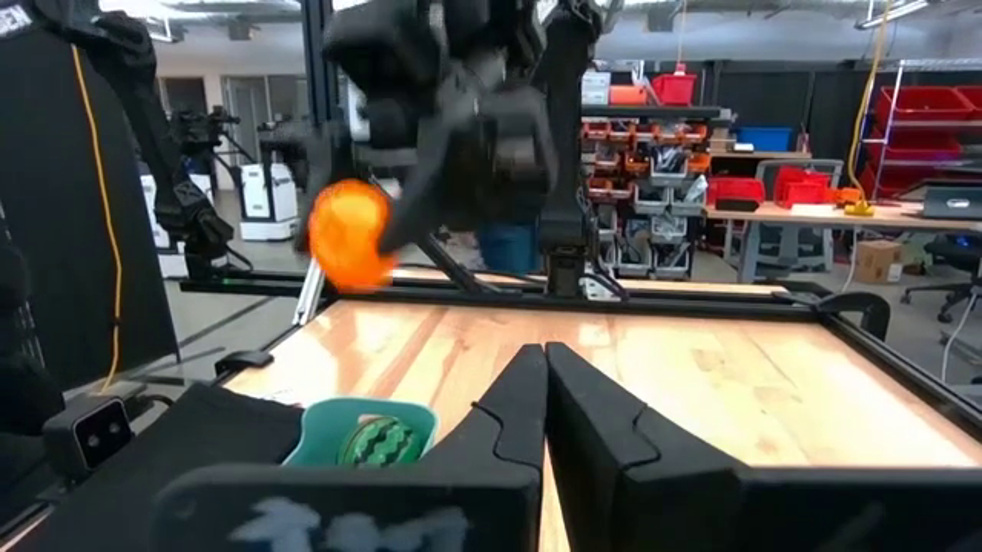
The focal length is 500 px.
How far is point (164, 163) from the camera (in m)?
0.702
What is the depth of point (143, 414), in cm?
44.2
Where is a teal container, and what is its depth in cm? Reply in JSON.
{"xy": [329, 422], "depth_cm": 37.5}
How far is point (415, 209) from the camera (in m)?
0.256
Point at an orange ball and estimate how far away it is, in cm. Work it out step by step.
Position in the image: (349, 215)
Opposite edges: (343, 181), (358, 291)
Apparent size = √((358 − 343)² + (291 − 181)²) = 111 px
Physical size ≈ 5.8 cm
Distance from the camera = focal length × physical size ÷ apparent size = 500 × 5.8 ÷ 111 = 26.1 cm
